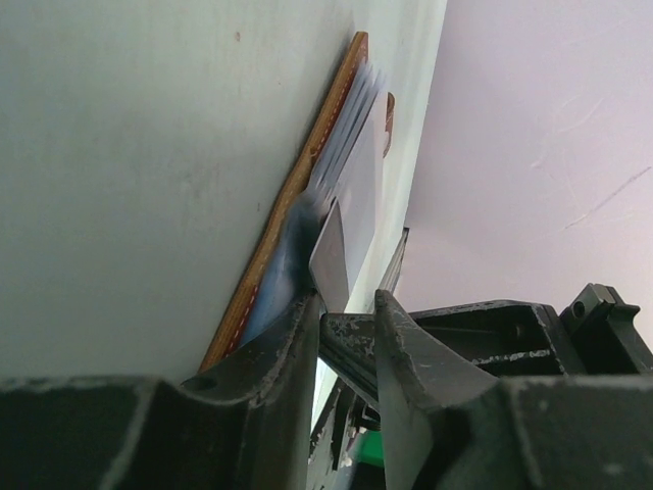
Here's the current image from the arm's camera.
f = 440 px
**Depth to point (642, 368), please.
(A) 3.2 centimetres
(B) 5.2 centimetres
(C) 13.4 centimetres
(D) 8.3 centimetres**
(C) 13.4 centimetres

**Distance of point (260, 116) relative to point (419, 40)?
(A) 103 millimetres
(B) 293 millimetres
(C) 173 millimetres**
(B) 293 millimetres

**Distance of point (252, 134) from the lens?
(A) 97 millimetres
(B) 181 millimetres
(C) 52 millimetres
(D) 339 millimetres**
(A) 97 millimetres

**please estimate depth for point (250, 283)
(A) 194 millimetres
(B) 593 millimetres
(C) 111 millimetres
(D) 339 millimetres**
(C) 111 millimetres

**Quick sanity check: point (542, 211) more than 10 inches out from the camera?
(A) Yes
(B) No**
(A) Yes

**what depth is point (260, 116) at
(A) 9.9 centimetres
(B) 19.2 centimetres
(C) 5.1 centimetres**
(A) 9.9 centimetres

